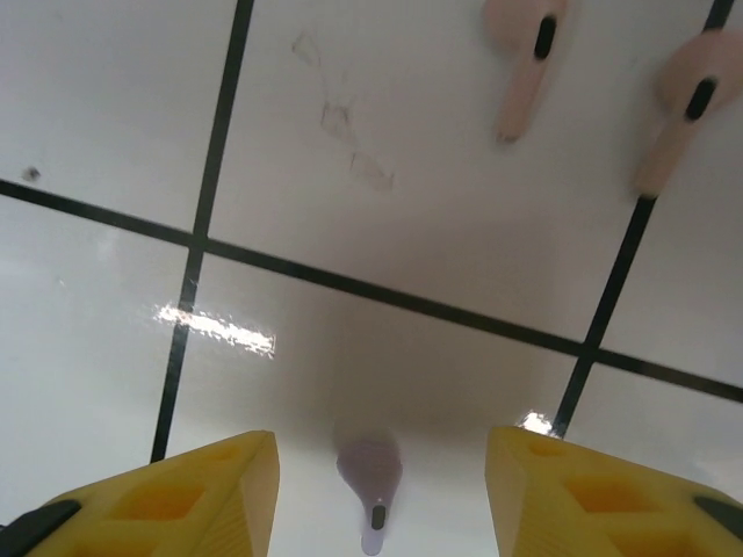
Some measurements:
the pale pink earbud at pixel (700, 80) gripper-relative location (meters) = 0.062 to the right, 0.068 up, 0.029 forward
